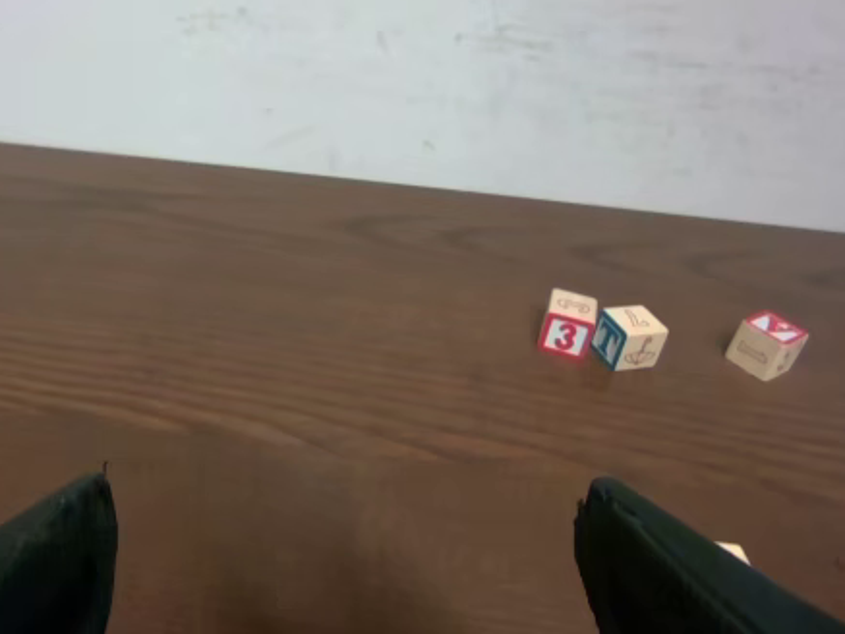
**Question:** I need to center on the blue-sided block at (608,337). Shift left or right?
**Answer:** right

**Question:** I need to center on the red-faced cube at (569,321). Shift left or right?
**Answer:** right

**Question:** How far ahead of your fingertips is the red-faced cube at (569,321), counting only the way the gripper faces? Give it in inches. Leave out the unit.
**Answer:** 10.5

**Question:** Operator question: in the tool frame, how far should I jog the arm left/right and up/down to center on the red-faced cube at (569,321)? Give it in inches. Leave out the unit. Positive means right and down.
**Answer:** 5.4, 4.6

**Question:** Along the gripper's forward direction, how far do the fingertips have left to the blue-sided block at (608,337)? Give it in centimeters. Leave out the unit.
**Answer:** 26.4

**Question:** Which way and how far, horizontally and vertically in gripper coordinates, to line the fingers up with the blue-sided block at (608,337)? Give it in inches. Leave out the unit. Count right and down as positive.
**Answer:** 6.3, 5.0

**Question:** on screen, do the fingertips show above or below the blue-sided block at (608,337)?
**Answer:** below

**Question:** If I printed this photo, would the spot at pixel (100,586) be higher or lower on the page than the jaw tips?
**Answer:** lower

